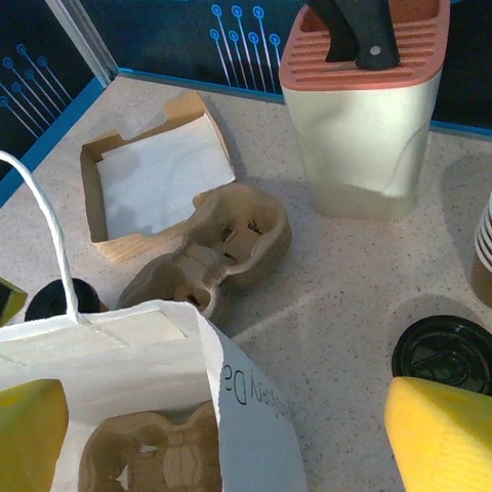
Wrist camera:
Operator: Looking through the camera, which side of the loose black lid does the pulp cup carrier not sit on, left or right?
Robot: right
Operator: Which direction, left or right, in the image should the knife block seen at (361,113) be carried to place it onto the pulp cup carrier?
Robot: left
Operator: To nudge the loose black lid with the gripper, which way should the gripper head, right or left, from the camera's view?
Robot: right
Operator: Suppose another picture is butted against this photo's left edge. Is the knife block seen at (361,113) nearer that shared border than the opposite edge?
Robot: no
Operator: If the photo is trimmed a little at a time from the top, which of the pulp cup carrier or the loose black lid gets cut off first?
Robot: the loose black lid
